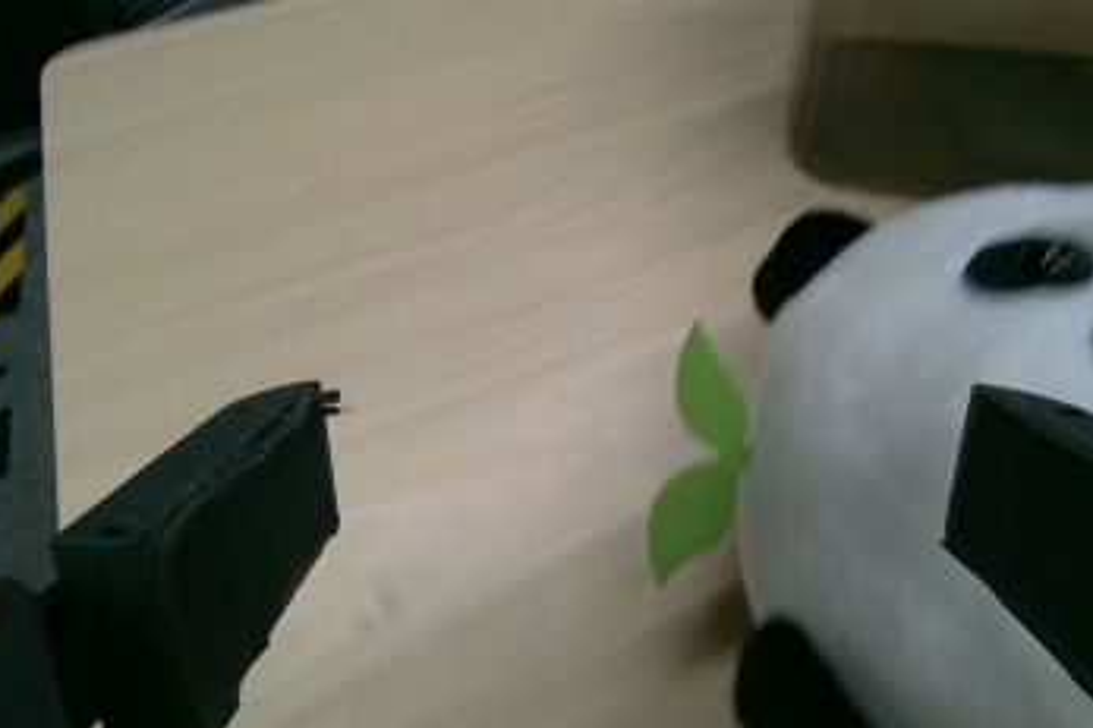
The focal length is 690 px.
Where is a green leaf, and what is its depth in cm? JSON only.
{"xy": [694, 508], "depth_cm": 16.3}
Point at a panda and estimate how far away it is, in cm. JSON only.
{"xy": [1059, 291], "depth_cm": 11.6}
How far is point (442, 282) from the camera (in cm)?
26.1
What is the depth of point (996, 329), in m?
0.116
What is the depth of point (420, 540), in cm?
20.2
